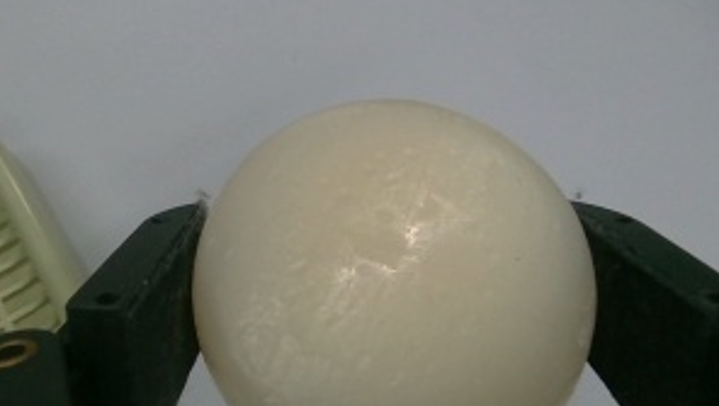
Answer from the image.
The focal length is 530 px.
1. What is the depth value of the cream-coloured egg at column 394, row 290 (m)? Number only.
0.072
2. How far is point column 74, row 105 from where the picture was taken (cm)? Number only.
23.1
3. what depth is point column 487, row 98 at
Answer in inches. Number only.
9.8
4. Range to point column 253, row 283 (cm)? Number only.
7.5
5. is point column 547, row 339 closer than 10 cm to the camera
yes
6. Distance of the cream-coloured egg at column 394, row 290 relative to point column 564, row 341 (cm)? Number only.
2.6
